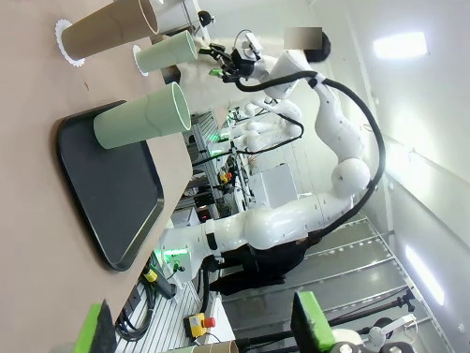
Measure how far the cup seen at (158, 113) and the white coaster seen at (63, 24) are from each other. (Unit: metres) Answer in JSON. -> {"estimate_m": 0.255}
